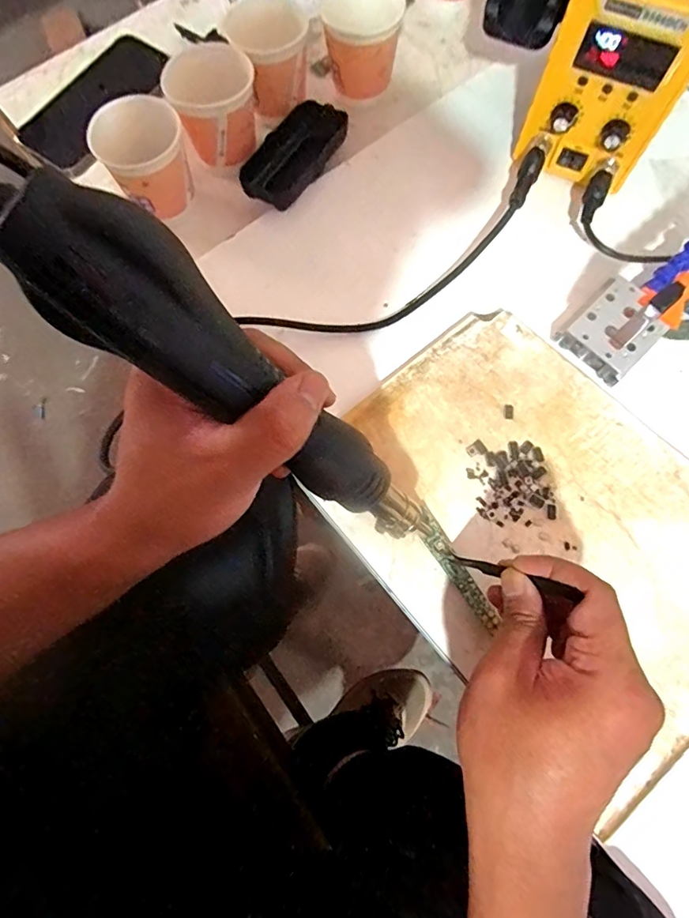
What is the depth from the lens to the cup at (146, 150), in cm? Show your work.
Opposite edges: (157, 97), (158, 218)
Physical size across the view ≈ 9.8 cm
Size in pixels = √((158 - 157)² + (218 - 97)²) = 121 px
Focal length ≈ 490 px
Depth = focal length · physical size / size in pixels = 490 · 9.8 / 121 = 39.7 cm
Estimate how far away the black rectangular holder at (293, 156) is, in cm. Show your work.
Opposite edges: (338, 109), (251, 198)
Physical size across the view ≈ 10.9 cm
Size in pixels = √((338 - 251)² + (198 - 109)²) = 124 px
Depth = focal length · physical size / size in pixels = 490 · 10.9 / 124 = 43.1 cm
